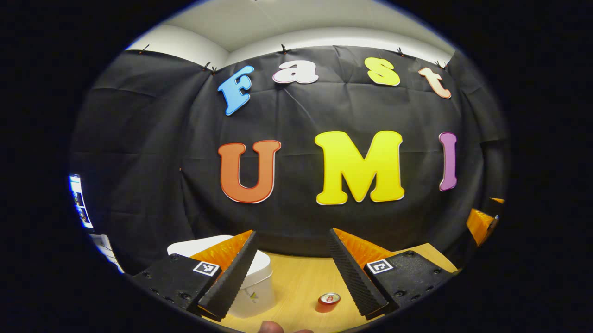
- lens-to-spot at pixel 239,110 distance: 63 centimeters.
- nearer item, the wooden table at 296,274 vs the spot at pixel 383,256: The spot at pixel 383,256.
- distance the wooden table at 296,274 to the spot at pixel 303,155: 53 centimeters.
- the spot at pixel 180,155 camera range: 63 centimeters.
